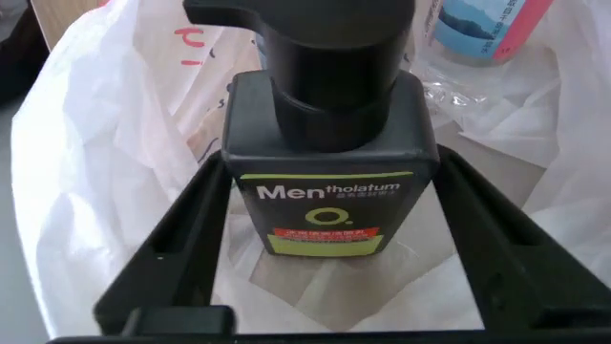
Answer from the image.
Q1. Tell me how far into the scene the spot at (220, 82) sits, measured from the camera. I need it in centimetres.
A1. 19.7

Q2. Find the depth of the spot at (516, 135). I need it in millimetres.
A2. 158

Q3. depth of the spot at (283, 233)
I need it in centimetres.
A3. 12.9

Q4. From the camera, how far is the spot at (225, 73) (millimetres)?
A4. 200

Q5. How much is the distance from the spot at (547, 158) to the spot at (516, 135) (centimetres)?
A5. 1.7

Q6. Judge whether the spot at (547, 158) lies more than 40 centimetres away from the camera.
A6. no

